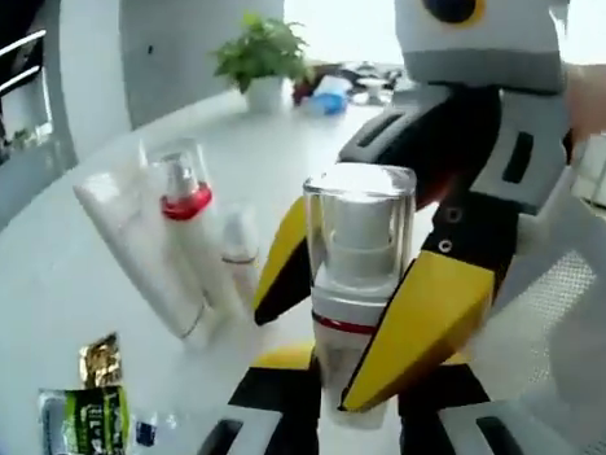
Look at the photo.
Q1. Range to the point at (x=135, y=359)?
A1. Maybe 216 mm.

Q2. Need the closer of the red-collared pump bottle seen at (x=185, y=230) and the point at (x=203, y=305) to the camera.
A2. The red-collared pump bottle seen at (x=185, y=230), by the look of it.

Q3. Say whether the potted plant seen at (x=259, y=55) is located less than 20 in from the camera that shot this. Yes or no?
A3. no

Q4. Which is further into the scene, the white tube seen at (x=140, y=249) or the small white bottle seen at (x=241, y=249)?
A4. The small white bottle is the farther one.

